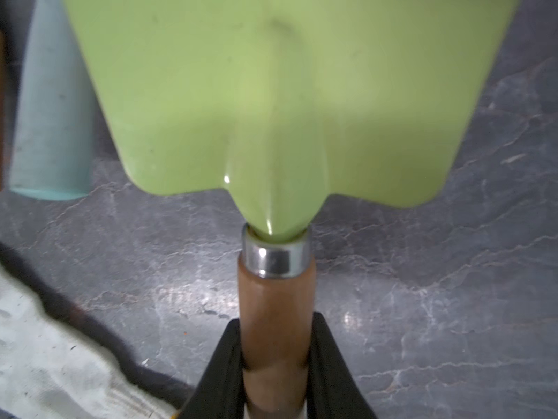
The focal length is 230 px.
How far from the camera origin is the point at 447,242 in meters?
0.109

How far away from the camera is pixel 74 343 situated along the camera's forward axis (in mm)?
146

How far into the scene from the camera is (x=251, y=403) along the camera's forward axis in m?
0.078

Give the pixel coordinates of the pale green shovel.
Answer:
(271, 91)

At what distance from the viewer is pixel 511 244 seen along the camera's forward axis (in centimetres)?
10.5

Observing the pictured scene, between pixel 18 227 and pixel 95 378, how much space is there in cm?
10.3

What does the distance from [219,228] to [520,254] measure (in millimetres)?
139

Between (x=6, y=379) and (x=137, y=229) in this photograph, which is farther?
(x=6, y=379)

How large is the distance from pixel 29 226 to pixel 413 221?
224mm

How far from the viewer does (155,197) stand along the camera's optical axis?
0.128m

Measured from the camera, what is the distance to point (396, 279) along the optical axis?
0.116m

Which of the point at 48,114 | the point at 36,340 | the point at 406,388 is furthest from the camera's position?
the point at 36,340

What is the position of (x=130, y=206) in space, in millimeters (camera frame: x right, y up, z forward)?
(-84, 2, 131)

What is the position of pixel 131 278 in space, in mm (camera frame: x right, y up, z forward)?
(-89, -39, 141)

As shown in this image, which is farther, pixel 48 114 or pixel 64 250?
pixel 64 250

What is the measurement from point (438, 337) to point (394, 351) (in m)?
0.022

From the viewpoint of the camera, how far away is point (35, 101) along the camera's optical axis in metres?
0.092

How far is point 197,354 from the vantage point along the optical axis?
0.472 ft
